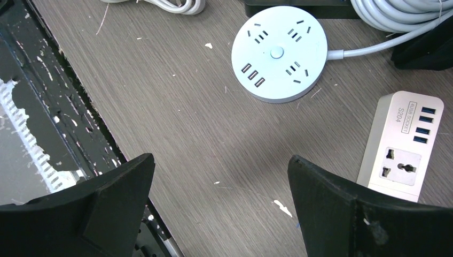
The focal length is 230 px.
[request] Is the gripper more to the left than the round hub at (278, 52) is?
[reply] yes
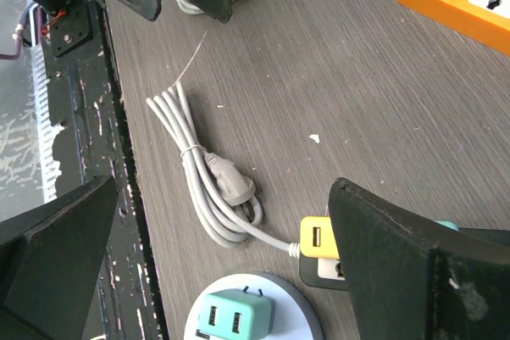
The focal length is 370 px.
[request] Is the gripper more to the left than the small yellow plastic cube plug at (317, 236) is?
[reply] yes
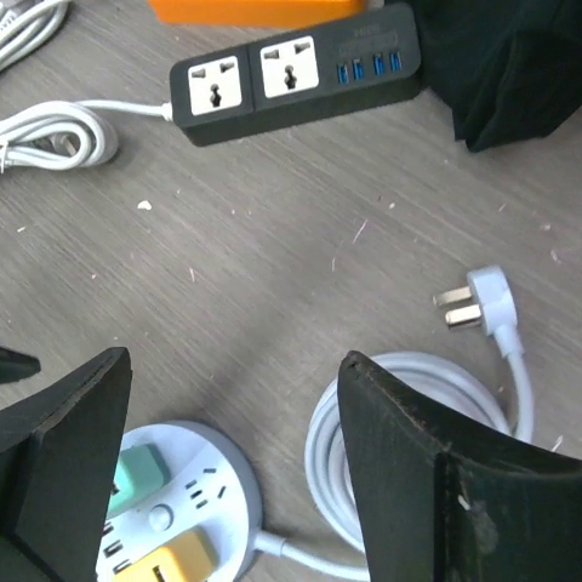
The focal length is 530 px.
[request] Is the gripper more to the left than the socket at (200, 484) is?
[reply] no
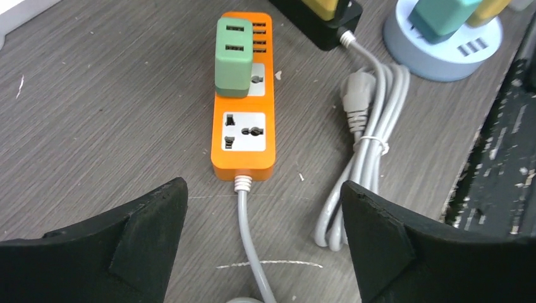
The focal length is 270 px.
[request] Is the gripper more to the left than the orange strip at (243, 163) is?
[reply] no
